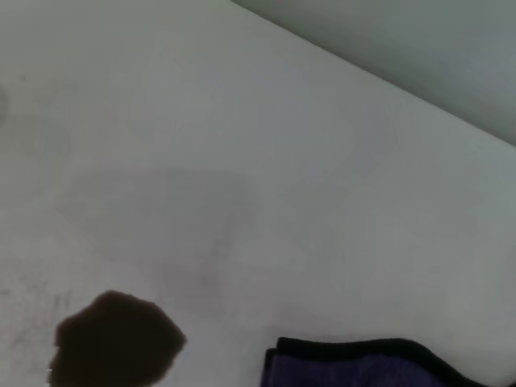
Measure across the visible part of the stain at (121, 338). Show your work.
True size ≈ 7.9 cm
Endpoints: (55, 338), (185, 338)
Size in pixels = 185 - 55 = 130 px
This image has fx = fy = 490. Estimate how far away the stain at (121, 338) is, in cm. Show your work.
Distance = focal length * true size / size in pixels = 490 * 7.9 / 130 = 29.8 cm
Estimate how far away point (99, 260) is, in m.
0.325
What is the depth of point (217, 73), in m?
0.431
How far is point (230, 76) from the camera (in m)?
0.433
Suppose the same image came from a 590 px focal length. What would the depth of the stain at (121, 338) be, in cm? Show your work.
Distance = focal length * true size / size in pixels = 590 * 7.9 / 130 = 35.9 cm
